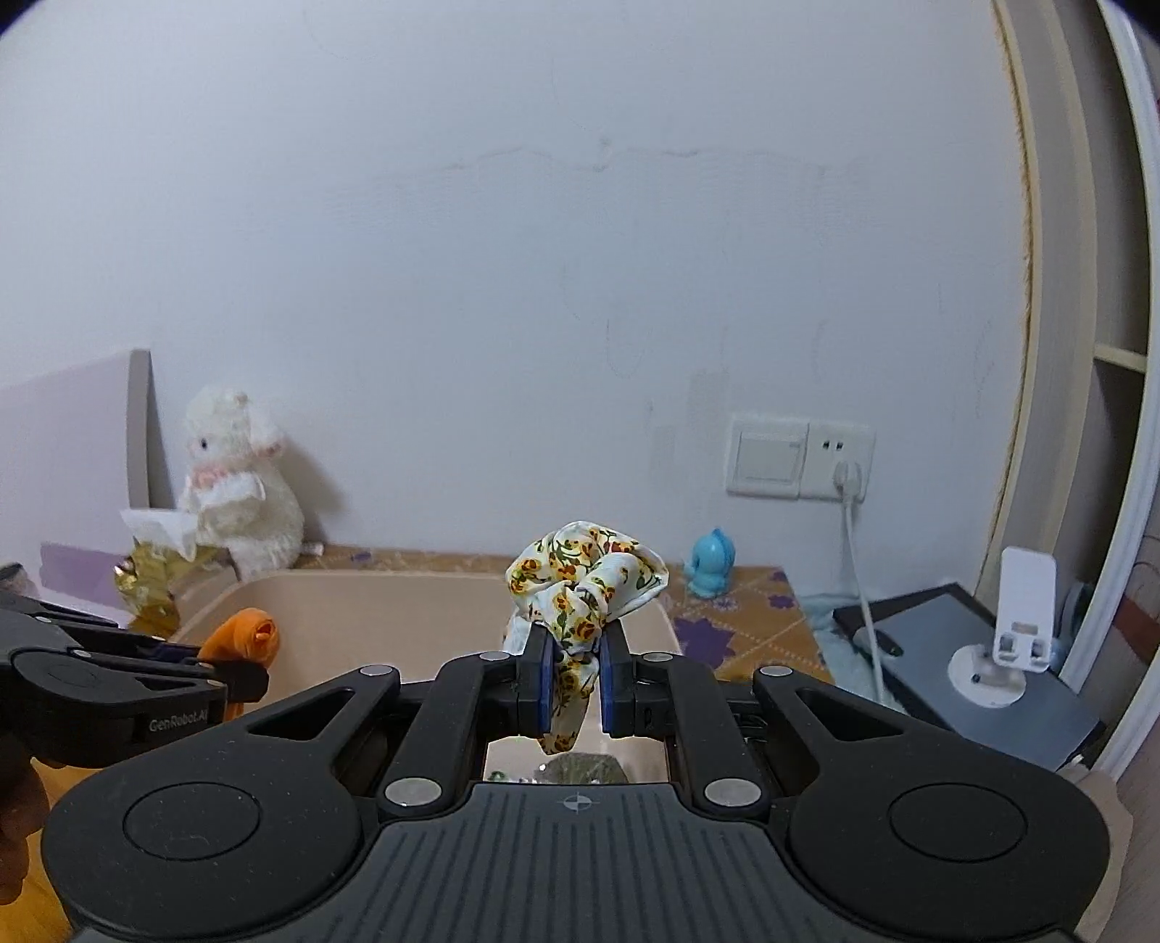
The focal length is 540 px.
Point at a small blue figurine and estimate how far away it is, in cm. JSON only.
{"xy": [707, 574], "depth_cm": 54.4}
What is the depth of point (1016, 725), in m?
0.360
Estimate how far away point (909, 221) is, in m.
0.458
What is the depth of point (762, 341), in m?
0.532
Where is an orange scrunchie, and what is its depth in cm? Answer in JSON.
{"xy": [247, 636], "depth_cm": 20.0}
